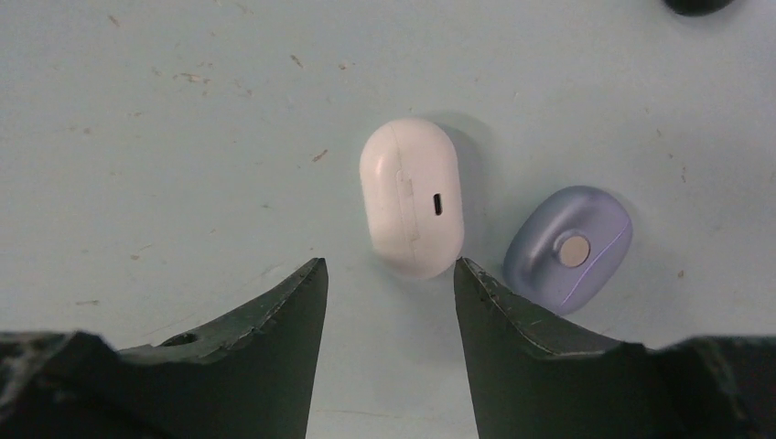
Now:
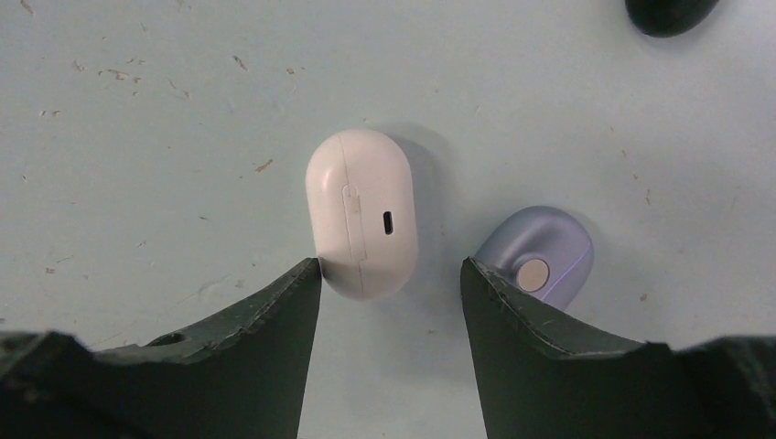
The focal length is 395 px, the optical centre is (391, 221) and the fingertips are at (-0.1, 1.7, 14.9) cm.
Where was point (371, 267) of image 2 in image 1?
[423, 246]
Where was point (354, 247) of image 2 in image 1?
[407, 228]
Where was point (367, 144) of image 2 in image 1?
[417, 131]
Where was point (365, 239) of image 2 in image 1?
[417, 220]
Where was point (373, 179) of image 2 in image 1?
[424, 164]
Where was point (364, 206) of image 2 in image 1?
[416, 189]
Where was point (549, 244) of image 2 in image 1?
[589, 221]
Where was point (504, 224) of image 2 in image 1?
[545, 203]
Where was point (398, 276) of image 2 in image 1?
[447, 255]
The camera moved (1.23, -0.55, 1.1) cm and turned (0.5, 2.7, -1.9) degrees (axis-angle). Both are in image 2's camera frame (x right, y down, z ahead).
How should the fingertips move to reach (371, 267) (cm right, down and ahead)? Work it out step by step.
In image 1: (423, 246)
Lens distortion: small
Without the rotation = (423, 246) rotated by (-0.5, -2.7, 1.9) degrees = (403, 250)
Disparity in x = 403 - 371 = 32 px
Pixels from centre = 403 - 391 = 12 px
Depth = (focal length * move right - pixels from centre * move ahead) / disparity = (395 * 1.23 - 12 * 1.1) / 32 = (485.85 - 13.2) / 32 = 472.65 / 32 = 14.8 cm
Right of the camera = (x - centre x) * depth / focal length = (371 - 391) * 14.8 / 395 = -0.7 cm
Down from the camera = (y - centre y) * depth / focal length = (267 - 221) * 14.8 / 395 = 1.7 cm
From the fingertips = (right, down, depth) - fingertips = (-0.7, 1.7, 14.8) - (-0.1, 1.7, 14.9) = (-0.6, 0.0, -0.1) cm
Between the fingers? yes
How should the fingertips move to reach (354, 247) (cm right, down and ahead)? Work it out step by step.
In image 1: (407, 228)
Lens distortion: small
Without the rotation = (407, 228) rotated by (-0.5, -2.7, 1.9) degrees = (388, 232)
Disparity in x = 388 - 354 = 34 px
Pixels from centre = 388 - 391 = -3 px
Depth = (focal length * move right - pixels from centre * move ahead) / disparity = (395 * 1.23 - (-3) * 1.1) / 34 = (485.85 - (-3.3)) / 34 = 489.15 / 34 = 14.4 cm
Right of the camera = (x - centre x) * depth / focal length = (354 - 391) * 14.4 / 395 = -1.3 cm
Down from the camera = (y - centre y) * depth / focal length = (247 - 221) * 14.4 / 395 = 0.9 cm
From the fingertips = (right, down, depth) - fingertips = (-1.3, 0.9, 14.4) - (-0.1, 1.7, 14.9) = (-1.2, -0.8, -0.5) cm
Between the fingers? yes
